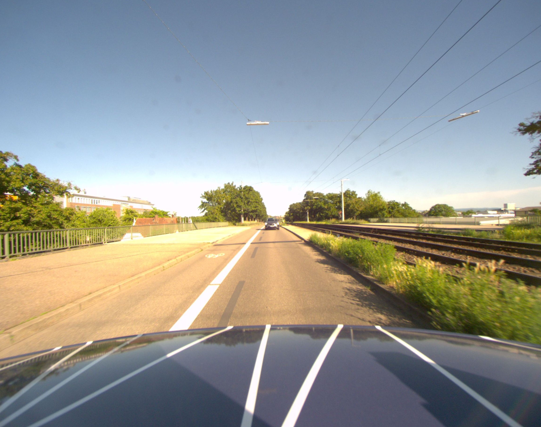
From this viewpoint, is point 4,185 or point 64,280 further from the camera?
point 4,185

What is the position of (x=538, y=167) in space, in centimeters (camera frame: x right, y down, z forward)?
(1863, -318, 1506)

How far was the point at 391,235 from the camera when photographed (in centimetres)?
1316

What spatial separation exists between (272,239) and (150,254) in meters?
8.57

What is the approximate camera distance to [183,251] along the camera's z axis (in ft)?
33.1

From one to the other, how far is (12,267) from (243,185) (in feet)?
156

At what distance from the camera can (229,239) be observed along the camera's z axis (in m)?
16.3

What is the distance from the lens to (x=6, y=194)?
9.97 m

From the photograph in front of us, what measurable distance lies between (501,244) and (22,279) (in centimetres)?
1583

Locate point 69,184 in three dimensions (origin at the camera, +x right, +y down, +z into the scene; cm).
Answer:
(-1198, -171, 1271)

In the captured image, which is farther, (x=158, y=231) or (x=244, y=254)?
(x=158, y=231)

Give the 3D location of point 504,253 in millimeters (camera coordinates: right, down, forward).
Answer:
(7474, 1283, 6840)

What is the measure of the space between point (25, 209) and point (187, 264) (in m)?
9.71

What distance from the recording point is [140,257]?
28.5ft

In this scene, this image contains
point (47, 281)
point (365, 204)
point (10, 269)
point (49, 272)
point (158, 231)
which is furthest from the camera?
point (365, 204)

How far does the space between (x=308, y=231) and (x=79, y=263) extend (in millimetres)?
16952

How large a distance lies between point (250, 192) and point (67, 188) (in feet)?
160

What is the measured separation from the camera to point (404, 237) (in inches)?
470

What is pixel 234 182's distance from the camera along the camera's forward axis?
63455 millimetres

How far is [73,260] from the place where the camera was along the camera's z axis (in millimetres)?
7976

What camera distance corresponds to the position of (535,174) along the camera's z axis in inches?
564

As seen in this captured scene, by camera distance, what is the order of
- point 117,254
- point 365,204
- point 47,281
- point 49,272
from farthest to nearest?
point 365,204 > point 117,254 > point 49,272 > point 47,281

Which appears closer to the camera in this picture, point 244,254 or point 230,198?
point 244,254
